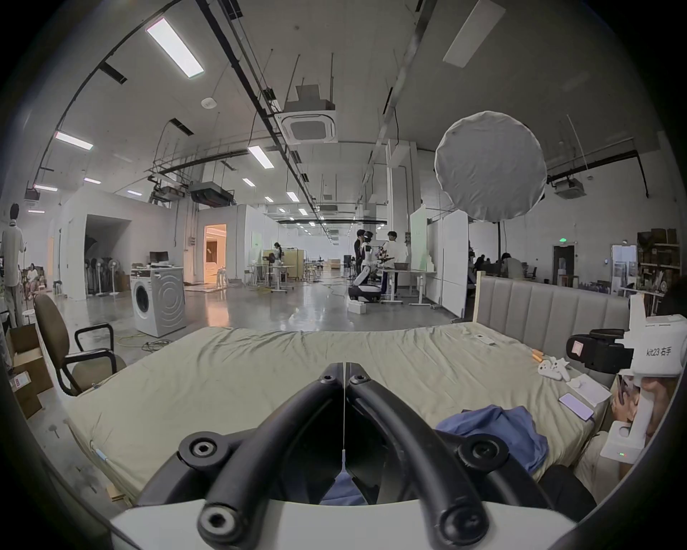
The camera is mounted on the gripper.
### Please tell me the depth of the spot at pixel <469, 175> as seen from the camera. Give it in centimetres. Don't use digits.
one hundred fourteen centimetres

### Depth check: which is nearer the camera, the spot at pixel <260, 336> or the spot at pixel <325, 136>?
the spot at pixel <260, 336>

### How far away from the viewer does the spot at pixel <192, 165> sit, in centimetres? Don't use digits.
four hundred fifteen centimetres

### whether the spot at pixel <371, 253> is farther from the viewer than the spot at pixel <239, 276>
Return a boolean.
false

